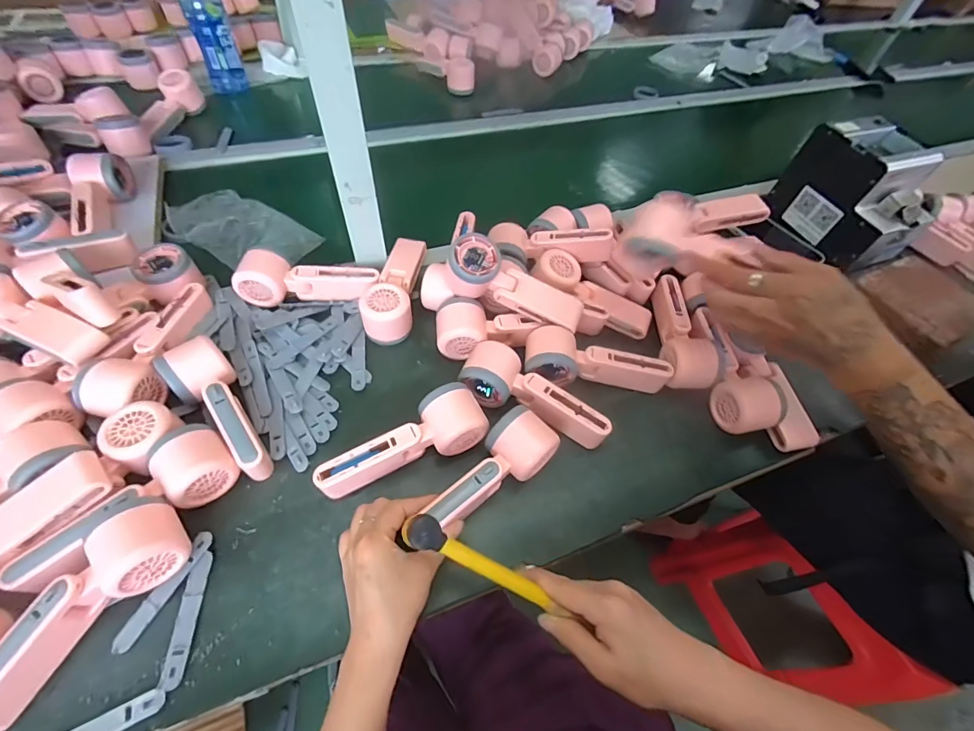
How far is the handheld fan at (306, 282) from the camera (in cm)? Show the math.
Endpoints: (233, 273), (361, 295)
Physical size ~ 16.2 cm
Size in the image = sqrt((361 - 233)**2 + (295 - 273)**2) = 130 px
Focal length ~ 420 px
Distance from the camera = focal length * physical size / size in the image = 420 * 16.2 / 130 = 52.3 cm
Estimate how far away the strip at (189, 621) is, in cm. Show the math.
Endpoints: (205, 552), (167, 692)
Physical size ~ 12.0 cm
Size in the image = sqrt((205 - 167)**2 + (692 - 552)**2) = 145 px
Distance from the camera = focal length * physical size / size in the image = 420 * 12.0 / 145 = 34.8 cm
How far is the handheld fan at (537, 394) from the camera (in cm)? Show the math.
Endpoints: (468, 356), (596, 447)
Physical size ~ 17.5 cm
Size in the image = sqrt((596 - 468)**2 + (447 - 356)**2) = 157 px
Distance from the camera = focal length * physical size / size in the image = 420 * 17.5 / 157 = 46.8 cm
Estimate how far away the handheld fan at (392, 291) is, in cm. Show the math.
Endpoints: (400, 238), (380, 345)
Physical size ~ 13.9 cm
Size in the image = sqrt((400 - 380)**2 + (345 - 238)**2) = 109 px
Distance from the camera = focal length * physical size / size in the image = 420 * 13.9 / 109 = 53.6 cm
